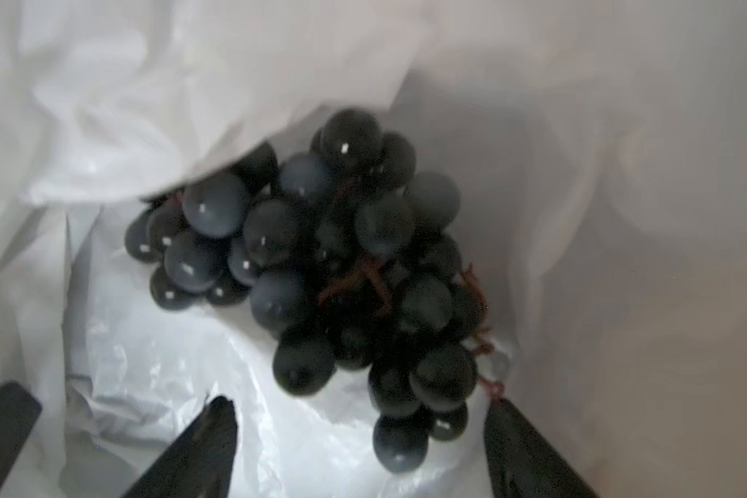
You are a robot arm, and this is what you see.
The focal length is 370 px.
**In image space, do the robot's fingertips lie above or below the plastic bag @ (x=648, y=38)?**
Below.

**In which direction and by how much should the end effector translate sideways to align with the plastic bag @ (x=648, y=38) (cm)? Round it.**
Right: 11 centimetres.

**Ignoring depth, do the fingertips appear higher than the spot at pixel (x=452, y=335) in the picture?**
No.

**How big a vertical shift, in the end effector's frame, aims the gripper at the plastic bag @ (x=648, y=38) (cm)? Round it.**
Up: 8 centimetres.

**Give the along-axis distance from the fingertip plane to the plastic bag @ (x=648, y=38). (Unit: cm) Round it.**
9 centimetres.

